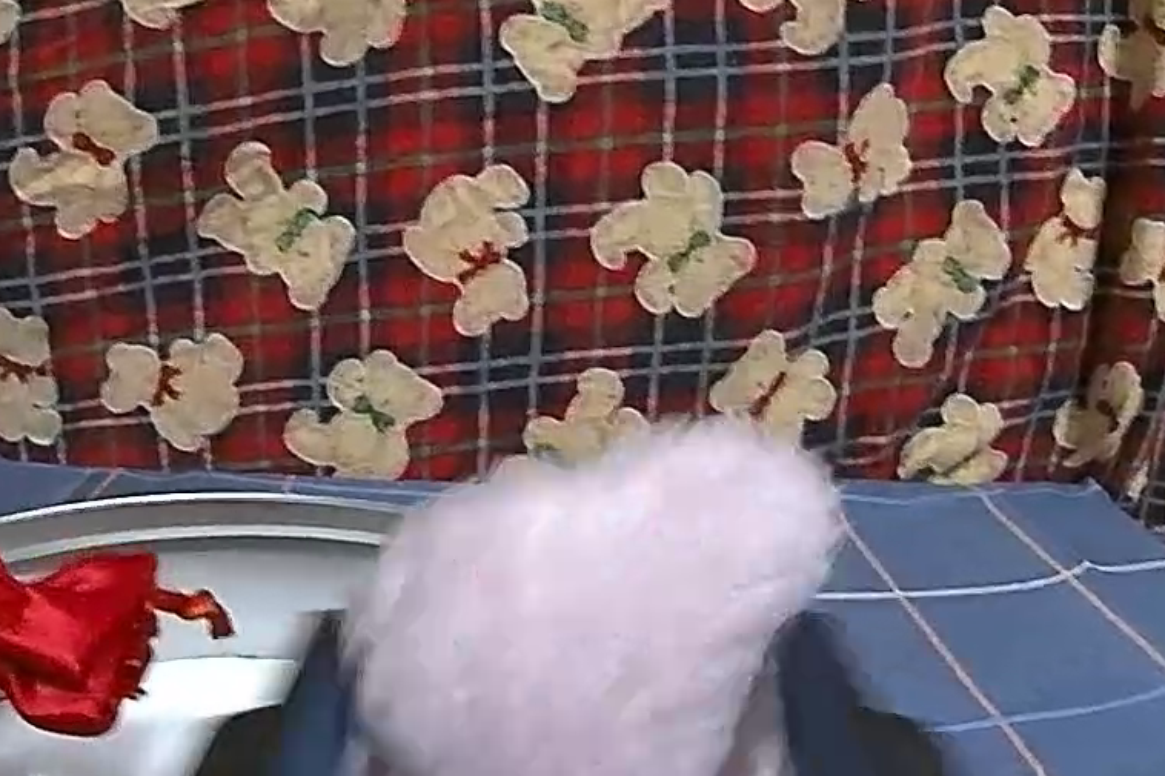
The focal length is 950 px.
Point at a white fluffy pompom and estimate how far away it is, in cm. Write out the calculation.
Position in the image: (564, 636)
Opposite edges: (364, 726), (763, 668)
Apparent span = √((763 − 364)² + (726 − 668)²) = 403 px
Real span ≈ 5.1 cm
Distance = focal length × real span / apparent span = 950 × 5.1 / 403 = 12.0 cm
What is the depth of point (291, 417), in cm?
45.7
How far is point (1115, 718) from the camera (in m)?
0.285
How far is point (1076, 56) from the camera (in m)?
0.429
